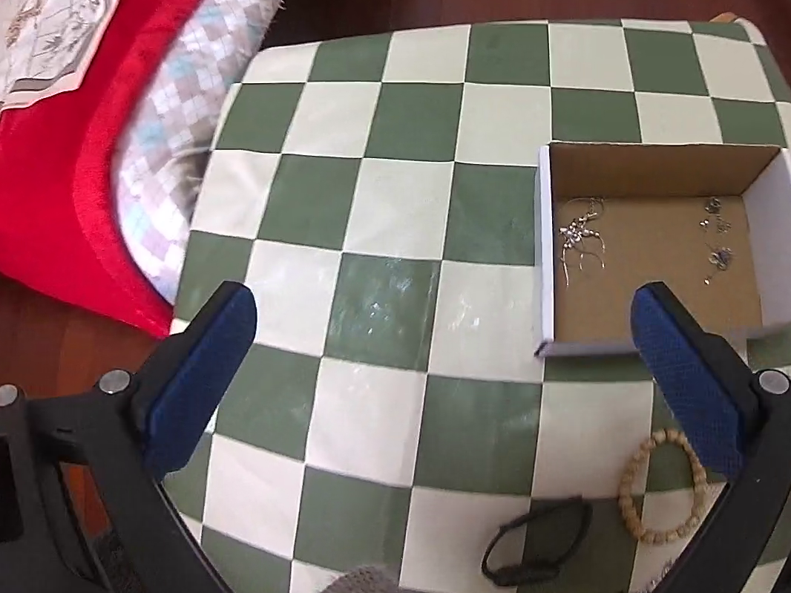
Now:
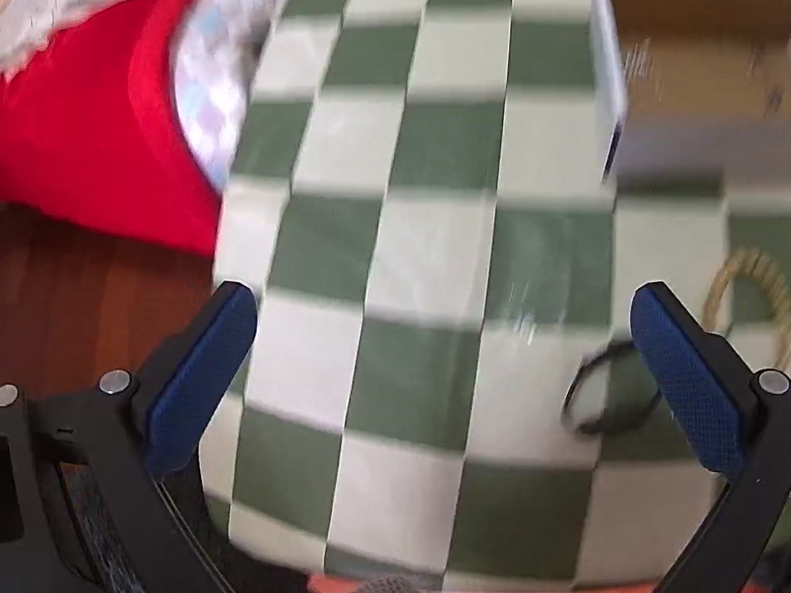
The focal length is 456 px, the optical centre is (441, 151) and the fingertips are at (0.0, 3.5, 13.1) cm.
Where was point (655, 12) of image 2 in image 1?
[601, 181]
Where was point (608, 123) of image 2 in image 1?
[539, 323]
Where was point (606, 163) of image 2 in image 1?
[536, 351]
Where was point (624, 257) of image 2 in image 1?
[548, 430]
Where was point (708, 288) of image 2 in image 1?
[627, 459]
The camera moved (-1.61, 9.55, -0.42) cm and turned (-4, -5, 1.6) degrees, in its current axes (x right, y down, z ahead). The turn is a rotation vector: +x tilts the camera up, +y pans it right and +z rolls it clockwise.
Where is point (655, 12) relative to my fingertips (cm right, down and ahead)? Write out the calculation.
Same point in image 1: (601, 181)
Lens distortion: too large to triangulate
Estimated depth ≈ 29.4 cm
Right of the camera ≈ 15.6 cm
Down from the camera ≈ -10.1 cm
Offset = (right, down, depth) − fingertips = (15.6, -10.1, 29.4) − (0.0, 3.5, 13.1) = (15.6, -13.6, 16.3) cm
If I closed now, would that point be between the fingertips? no
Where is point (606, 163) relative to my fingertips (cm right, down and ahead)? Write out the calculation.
Same point in image 1: (536, 351)
Lens distortion: too large to triangulate
Estimated depth ≈ 26.2 cm
Right of the camera ≈ 10.0 cm
Down from the camera ≈ 0.7 cm
Offset = (right, down, depth) − fingertips = (10.0, 0.7, 26.2) − (0.0, 3.5, 13.1) = (10.0, -2.8, 13.1) cm
If I closed now, would that point be between the fingertips? no
